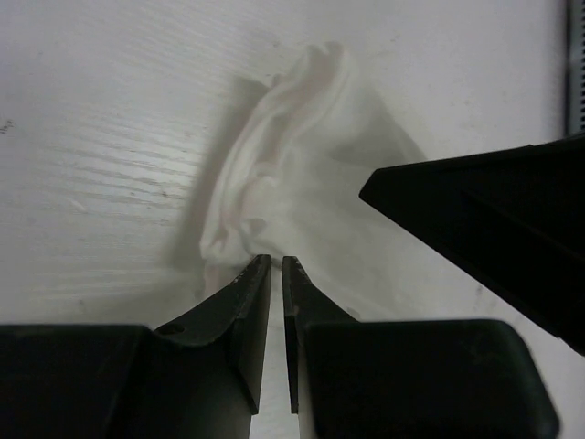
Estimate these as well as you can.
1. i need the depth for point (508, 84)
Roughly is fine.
Roughly 0.35 metres from the viewpoint.
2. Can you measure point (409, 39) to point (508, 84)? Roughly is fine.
About 0.17 metres.
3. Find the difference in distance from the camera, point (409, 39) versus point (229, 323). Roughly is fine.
My estimate is 0.17 metres.
